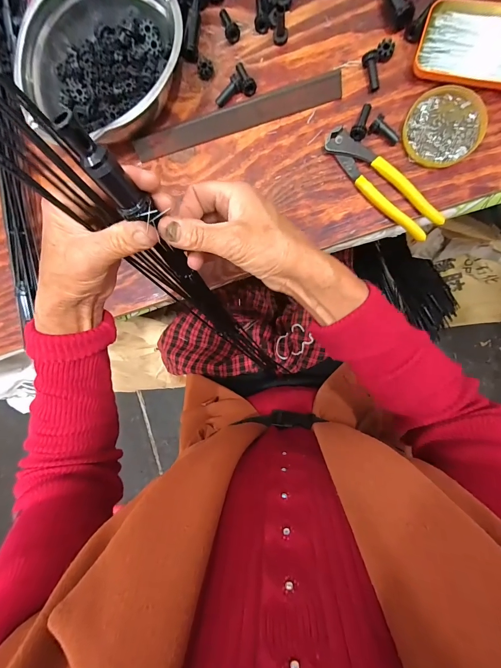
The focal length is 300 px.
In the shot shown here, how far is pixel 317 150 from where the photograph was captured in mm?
374

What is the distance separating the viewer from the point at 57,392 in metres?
0.293

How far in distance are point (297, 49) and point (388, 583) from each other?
0.523 metres

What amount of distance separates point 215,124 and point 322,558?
45.3cm

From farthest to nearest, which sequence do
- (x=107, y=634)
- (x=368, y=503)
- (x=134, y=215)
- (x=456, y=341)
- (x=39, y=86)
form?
1. (x=456, y=341)
2. (x=39, y=86)
3. (x=134, y=215)
4. (x=368, y=503)
5. (x=107, y=634)

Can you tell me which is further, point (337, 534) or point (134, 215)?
point (134, 215)

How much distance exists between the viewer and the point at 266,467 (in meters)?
0.254

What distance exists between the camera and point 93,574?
0.526 ft

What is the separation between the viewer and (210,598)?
15.5 centimetres

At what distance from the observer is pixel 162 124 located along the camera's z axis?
402mm

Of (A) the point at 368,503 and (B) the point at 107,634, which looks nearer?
(B) the point at 107,634

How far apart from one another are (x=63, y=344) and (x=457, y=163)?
0.462 meters

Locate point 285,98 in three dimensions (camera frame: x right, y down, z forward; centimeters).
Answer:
(4.2, -28.5, 36.6)

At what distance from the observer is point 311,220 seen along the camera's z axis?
377mm

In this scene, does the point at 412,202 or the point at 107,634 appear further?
the point at 412,202

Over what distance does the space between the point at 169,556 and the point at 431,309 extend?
3.660ft

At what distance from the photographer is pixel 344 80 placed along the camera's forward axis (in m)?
0.364

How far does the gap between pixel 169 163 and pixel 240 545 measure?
433mm

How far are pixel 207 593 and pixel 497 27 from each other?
1.910 feet

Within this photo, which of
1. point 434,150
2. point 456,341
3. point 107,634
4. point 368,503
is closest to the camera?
point 107,634

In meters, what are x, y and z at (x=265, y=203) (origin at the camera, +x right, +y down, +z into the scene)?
(0.012, -0.102, 0.236)

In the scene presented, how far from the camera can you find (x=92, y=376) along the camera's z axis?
306 millimetres

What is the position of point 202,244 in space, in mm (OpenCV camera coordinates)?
(-37, -69, 232)
